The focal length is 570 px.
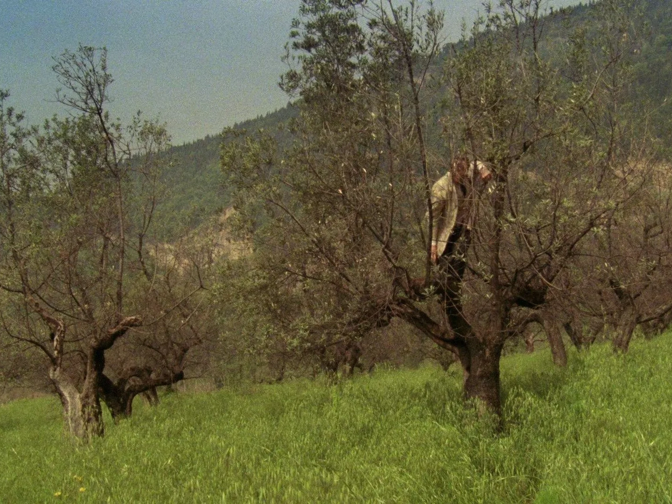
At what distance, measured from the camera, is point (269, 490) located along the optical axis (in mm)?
7367

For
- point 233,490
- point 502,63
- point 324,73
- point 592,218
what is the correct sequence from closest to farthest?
point 233,490, point 592,218, point 502,63, point 324,73

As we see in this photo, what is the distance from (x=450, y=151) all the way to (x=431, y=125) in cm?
174

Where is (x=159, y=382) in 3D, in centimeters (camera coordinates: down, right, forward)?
(447, -602, 1934)

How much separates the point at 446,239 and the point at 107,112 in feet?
35.5

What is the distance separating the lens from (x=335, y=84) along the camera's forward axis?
12946 mm

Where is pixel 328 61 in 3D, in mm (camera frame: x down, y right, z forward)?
(-4707, -191, 13999)

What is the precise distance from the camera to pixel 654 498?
17.2 ft

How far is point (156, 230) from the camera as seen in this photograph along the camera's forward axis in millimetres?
18591

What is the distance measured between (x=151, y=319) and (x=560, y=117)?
47.9 ft

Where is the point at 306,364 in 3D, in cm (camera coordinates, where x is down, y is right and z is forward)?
(365, -95, 1847)

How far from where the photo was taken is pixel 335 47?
560 inches

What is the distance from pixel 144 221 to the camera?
16252 mm

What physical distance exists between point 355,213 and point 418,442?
13.6ft

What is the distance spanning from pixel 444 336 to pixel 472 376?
876mm

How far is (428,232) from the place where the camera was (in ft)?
31.3

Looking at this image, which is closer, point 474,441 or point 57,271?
point 474,441

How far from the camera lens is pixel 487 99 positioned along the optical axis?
31.9 feet

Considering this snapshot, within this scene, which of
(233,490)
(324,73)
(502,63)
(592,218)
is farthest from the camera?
(324,73)

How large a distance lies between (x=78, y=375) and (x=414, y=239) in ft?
52.8

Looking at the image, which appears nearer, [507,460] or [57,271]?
[507,460]

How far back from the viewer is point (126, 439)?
1071 cm
